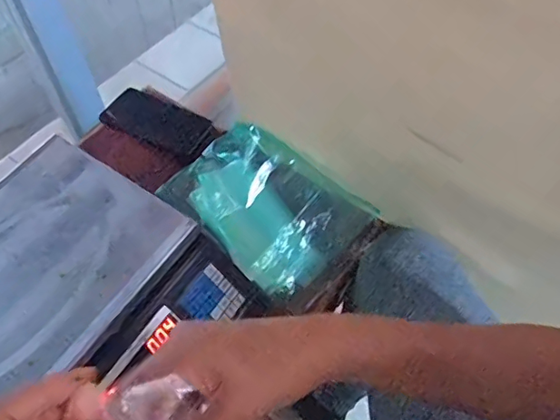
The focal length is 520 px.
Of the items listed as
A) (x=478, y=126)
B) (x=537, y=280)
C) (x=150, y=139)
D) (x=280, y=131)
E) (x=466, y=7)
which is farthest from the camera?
(x=150, y=139)

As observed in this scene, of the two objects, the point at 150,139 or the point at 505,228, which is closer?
the point at 505,228

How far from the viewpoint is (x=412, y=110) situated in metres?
0.498

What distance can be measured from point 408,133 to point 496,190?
10.0 cm

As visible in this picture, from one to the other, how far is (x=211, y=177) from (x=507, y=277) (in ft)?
1.285

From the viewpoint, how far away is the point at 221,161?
0.720 meters

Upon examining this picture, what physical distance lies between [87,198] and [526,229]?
46.4 cm

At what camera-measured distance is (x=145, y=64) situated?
4.201 feet

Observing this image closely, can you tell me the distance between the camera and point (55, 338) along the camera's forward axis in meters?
0.493

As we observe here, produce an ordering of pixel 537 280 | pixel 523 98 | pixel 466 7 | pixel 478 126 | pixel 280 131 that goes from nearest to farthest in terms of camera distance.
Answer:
1. pixel 466 7
2. pixel 523 98
3. pixel 478 126
4. pixel 537 280
5. pixel 280 131

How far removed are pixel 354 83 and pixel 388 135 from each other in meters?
0.067

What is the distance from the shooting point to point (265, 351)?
0.308 metres

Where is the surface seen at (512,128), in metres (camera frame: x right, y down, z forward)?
(0.201, -0.071, 0.454)

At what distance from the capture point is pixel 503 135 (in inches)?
18.27

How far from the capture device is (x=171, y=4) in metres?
1.986

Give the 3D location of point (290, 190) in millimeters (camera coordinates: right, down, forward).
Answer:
(13, -25, 652)

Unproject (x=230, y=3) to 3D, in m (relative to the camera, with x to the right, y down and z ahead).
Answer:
(-0.051, -0.216, 0.539)

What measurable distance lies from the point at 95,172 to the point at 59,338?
19.2 centimetres

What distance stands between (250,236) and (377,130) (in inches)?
8.02

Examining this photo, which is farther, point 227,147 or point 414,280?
point 227,147

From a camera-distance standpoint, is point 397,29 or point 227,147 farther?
point 227,147

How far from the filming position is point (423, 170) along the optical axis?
1.827 feet

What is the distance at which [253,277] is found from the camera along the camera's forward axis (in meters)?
0.633
